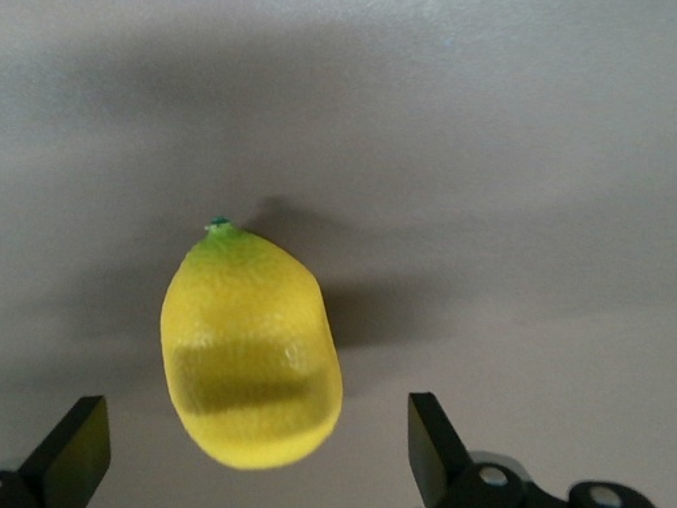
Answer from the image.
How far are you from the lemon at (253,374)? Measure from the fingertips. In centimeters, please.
Approximately 0.8 centimeters.

